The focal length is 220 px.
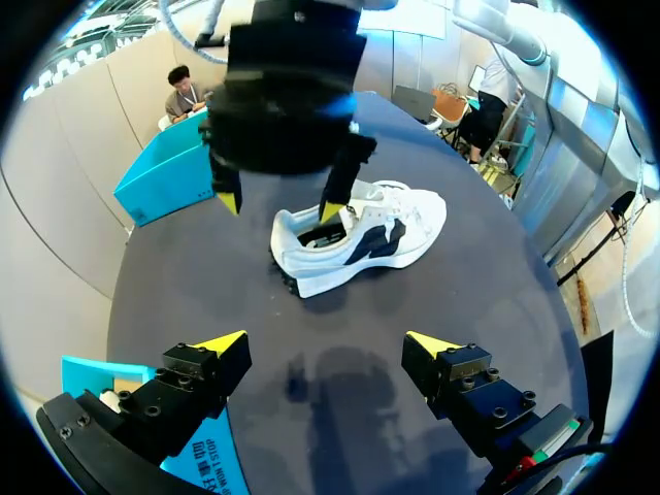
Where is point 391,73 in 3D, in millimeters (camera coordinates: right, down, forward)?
(628, -1766, 1547)

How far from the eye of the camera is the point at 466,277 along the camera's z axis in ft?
0.987

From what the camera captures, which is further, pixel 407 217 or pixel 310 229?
pixel 310 229

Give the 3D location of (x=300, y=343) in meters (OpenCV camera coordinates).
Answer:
(-0.036, 0.121, 0.271)

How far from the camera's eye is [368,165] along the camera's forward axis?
18.84 inches

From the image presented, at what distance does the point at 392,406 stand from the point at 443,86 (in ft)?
7.285

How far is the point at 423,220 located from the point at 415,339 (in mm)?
227

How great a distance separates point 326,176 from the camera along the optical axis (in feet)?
1.516

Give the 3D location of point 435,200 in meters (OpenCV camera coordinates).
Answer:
(0.172, -0.083, 0.311)

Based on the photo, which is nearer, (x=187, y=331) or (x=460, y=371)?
(x=460, y=371)

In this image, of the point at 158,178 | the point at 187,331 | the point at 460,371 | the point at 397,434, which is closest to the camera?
the point at 460,371

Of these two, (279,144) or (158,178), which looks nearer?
(279,144)

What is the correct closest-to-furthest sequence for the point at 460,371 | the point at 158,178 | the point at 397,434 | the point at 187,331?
the point at 460,371 → the point at 397,434 → the point at 187,331 → the point at 158,178

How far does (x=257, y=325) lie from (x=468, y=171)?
58.9cm

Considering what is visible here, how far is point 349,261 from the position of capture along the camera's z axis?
0.273 metres

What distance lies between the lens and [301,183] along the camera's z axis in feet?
1.499

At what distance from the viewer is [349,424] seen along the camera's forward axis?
0.206 meters

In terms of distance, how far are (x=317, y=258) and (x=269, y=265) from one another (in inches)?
4.83

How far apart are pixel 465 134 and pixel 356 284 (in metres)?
2.280

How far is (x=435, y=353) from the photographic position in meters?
0.076

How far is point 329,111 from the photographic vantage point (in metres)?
0.072

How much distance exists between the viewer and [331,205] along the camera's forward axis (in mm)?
202

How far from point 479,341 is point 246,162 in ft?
1.128
